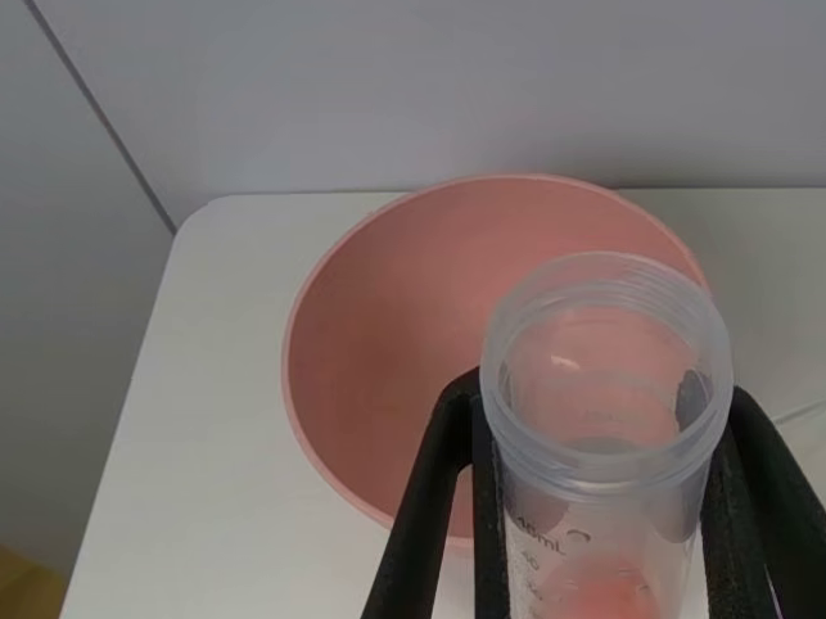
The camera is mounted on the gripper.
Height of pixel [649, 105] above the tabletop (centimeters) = 5
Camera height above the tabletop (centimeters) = 31
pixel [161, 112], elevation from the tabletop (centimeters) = 6
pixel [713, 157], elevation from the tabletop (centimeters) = 2
